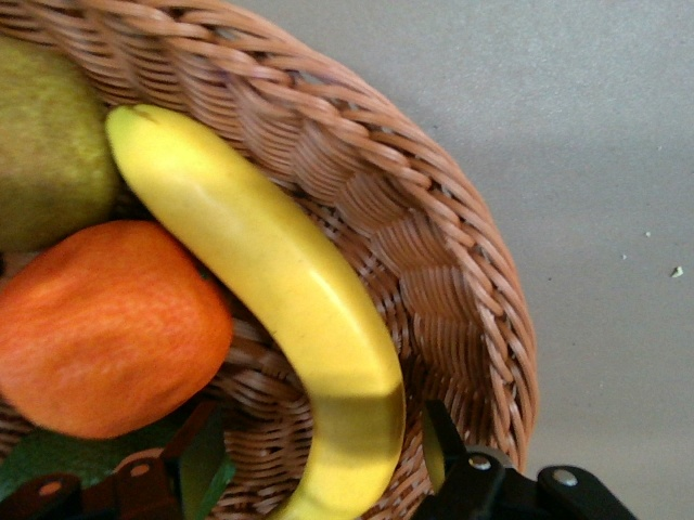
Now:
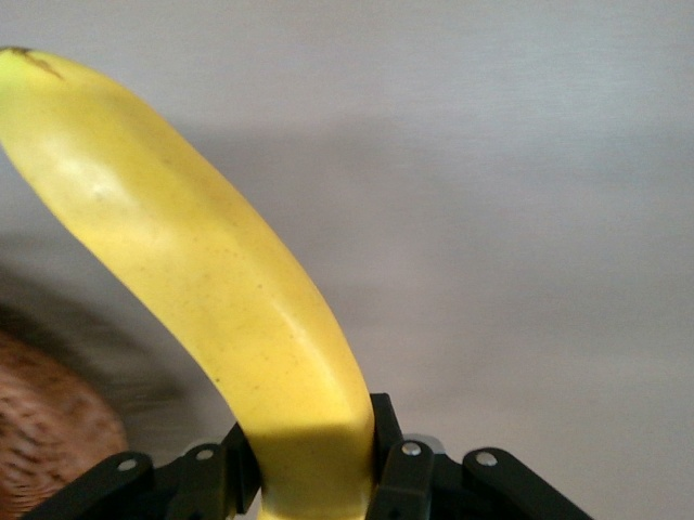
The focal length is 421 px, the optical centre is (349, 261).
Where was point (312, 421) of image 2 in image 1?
moved
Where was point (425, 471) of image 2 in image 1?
on the gripper
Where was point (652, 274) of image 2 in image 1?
out of view
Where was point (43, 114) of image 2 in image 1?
moved
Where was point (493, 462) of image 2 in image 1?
on the gripper
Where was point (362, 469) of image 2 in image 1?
moved
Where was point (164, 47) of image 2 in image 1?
out of view
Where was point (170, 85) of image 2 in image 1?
out of view
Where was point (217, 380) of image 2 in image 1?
moved
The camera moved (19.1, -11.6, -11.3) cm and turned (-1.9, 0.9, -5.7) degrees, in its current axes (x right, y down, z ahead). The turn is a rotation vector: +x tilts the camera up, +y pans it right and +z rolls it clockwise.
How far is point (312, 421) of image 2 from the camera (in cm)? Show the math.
In image 1: it moved, so can't triangulate
Estimated depth ≈ 11.3 cm
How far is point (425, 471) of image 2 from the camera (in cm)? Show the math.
In image 1: it moves with the camera, so can't triangulate
Estimated depth ≈ 10.6 cm
